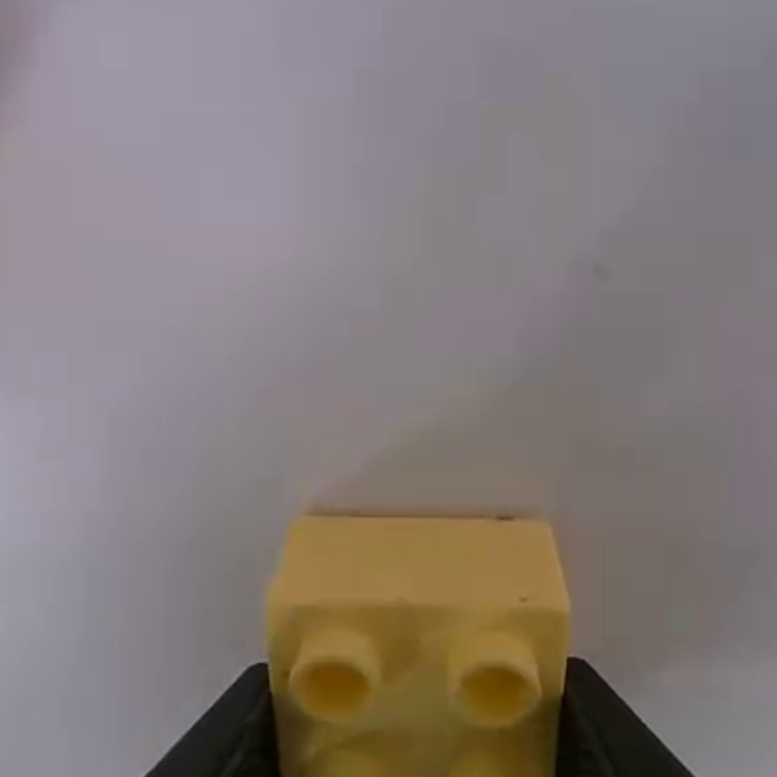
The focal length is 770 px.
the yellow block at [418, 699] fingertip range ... 1.6 centimetres.
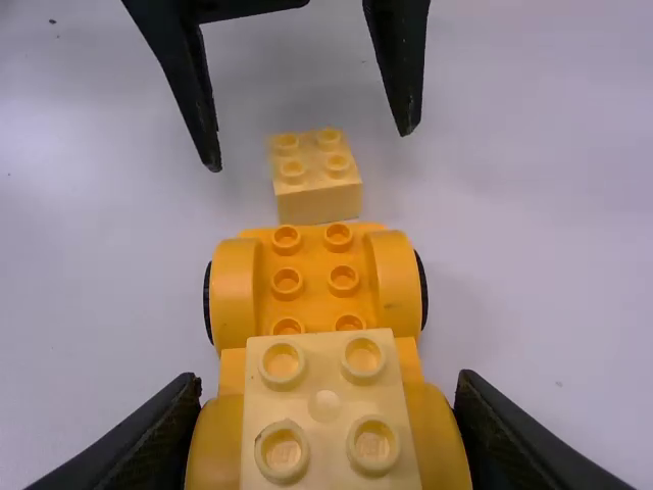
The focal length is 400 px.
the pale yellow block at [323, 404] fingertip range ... 1.8 centimetres.
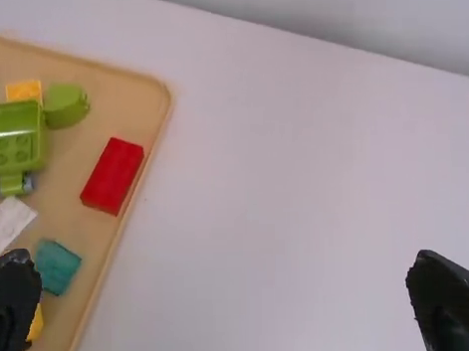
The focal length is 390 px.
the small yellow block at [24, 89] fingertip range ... 34.7 centimetres.
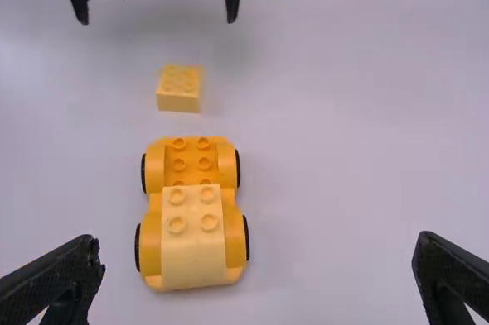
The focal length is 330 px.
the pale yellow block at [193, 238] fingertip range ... 7.6 centimetres.
